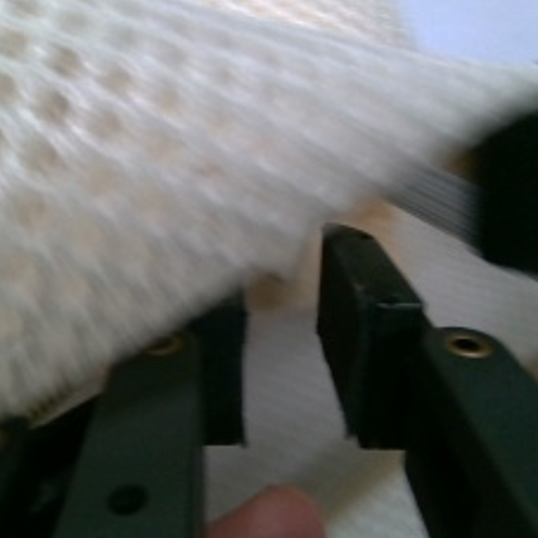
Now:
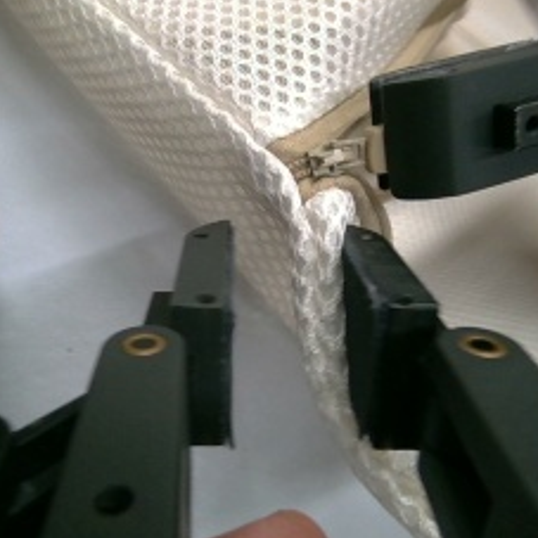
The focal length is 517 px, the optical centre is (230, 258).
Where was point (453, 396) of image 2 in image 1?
on the gripper
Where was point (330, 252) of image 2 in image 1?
moved
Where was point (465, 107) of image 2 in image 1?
moved
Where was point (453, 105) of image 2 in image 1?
moved
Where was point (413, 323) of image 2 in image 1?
on the gripper
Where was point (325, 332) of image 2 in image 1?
moved
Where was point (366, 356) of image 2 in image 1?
on the gripper
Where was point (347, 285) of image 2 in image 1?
on the gripper
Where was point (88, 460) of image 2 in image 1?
on the gripper
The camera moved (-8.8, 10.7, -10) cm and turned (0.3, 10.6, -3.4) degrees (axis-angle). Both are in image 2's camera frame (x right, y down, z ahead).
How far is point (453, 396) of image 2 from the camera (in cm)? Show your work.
Same point in image 1: it moves with the camera, so can't triangulate
Depth ≈ 6.0 cm
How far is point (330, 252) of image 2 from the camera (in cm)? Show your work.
Same point in image 1: it moved, so can't triangulate
Depth ≈ 8.9 cm
